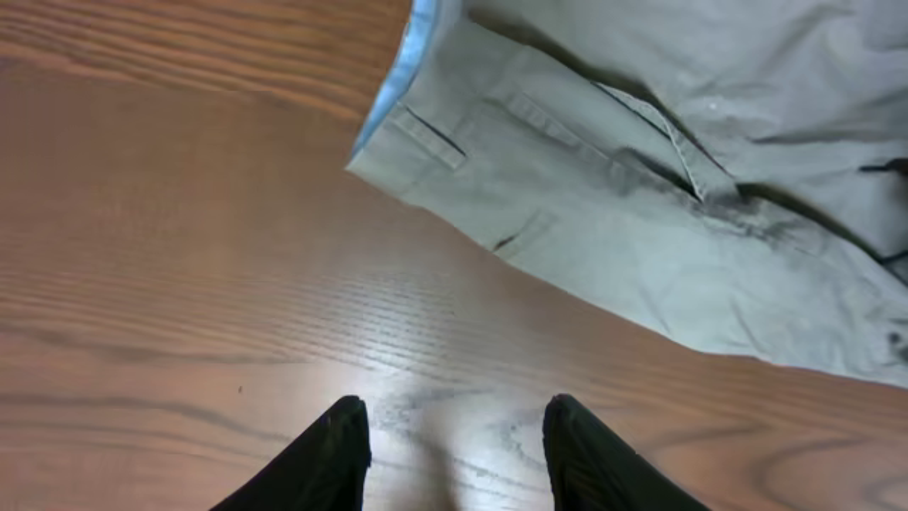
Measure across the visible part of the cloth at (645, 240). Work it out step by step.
Real span ≈ 13.2 cm
Edge pixels: (611, 310), (694, 144)
Span in the image = sqrt((694 - 611)^2 + (310 - 144)^2) = 186 px
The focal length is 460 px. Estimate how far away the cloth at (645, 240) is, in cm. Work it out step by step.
Distance = focal length * real span / span in the image = 460 * 13.2 / 186 = 32.6 cm
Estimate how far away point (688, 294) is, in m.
0.34
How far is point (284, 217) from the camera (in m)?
0.33
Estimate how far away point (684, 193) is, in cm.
32.6
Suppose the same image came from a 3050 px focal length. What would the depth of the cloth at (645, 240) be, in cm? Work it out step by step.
Distance = focal length * real span / span in the image = 3050 * 13.2 / 186 = 216.5 cm
